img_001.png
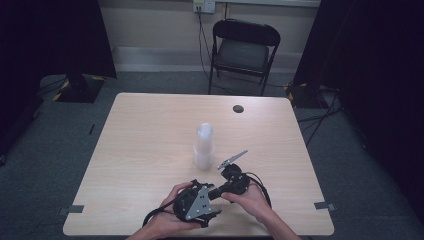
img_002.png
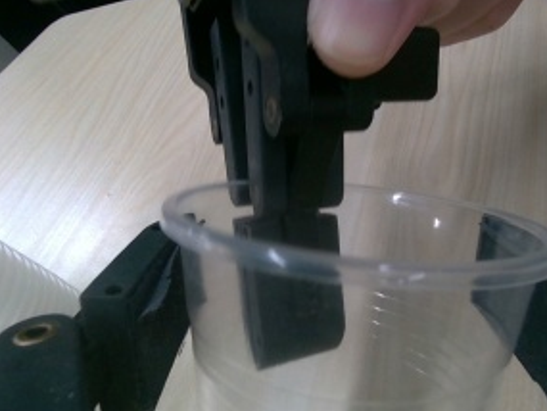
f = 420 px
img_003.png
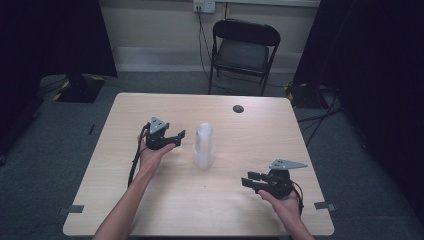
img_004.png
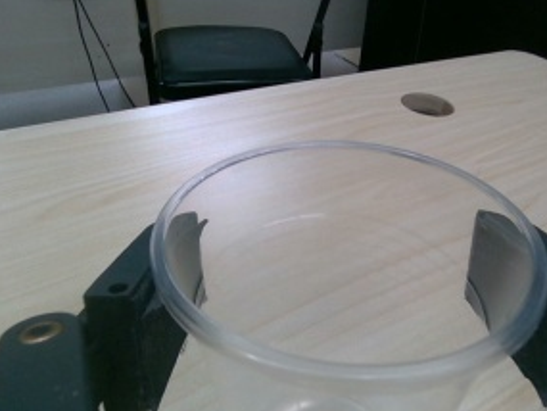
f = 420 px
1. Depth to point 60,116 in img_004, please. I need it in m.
1.151
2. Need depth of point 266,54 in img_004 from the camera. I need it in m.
1.060
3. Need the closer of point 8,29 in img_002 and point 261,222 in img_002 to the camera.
point 261,222 in img_002
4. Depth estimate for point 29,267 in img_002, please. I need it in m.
0.184
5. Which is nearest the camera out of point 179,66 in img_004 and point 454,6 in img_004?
point 179,66 in img_004
